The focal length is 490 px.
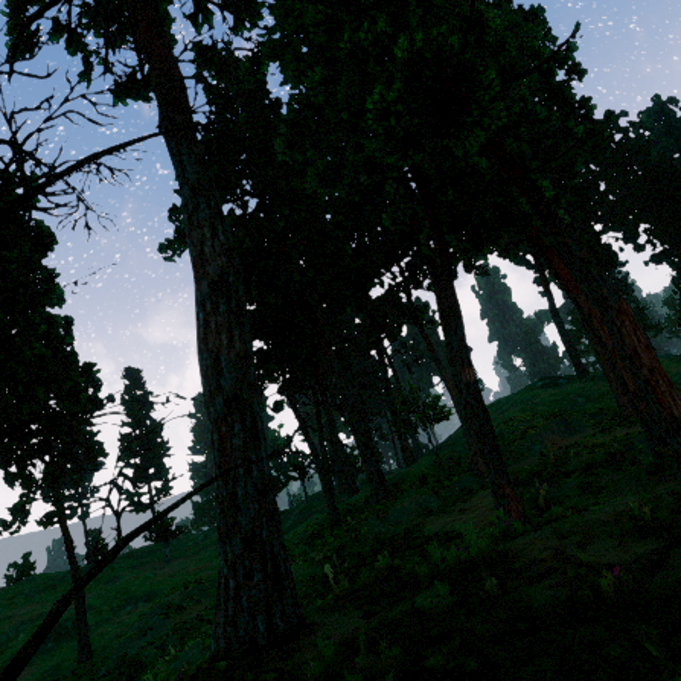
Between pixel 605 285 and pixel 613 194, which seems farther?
pixel 613 194

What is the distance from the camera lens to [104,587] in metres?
49.7

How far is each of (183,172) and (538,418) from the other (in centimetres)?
3097

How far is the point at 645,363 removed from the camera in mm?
10391

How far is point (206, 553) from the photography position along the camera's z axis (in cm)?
5343

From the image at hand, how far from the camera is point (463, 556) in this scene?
6.57 meters

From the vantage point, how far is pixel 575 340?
7916 centimetres

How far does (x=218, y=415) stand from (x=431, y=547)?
14.6 ft

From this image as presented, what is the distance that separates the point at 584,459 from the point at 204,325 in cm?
1595

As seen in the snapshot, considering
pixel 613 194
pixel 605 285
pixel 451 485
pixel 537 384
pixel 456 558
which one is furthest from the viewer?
pixel 613 194

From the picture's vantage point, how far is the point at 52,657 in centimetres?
3583

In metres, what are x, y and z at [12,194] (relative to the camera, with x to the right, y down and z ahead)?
(-18.47, -8.30, 27.48)

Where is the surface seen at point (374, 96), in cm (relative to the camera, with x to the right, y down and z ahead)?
(70, -503, 977)

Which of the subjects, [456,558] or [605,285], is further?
[605,285]

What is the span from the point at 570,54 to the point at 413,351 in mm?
46547

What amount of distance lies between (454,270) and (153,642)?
35.3 m

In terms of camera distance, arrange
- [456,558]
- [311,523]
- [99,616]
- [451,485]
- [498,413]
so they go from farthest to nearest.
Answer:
[498,413] → [99,616] → [311,523] → [451,485] → [456,558]

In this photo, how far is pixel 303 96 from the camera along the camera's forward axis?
1507 centimetres

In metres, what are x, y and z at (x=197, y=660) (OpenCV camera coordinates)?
(-3.96, 8.87, 14.17)

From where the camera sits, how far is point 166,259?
37.4m

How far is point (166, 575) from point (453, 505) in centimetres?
3743

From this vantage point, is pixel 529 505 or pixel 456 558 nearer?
pixel 456 558

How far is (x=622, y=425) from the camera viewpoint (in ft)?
92.4
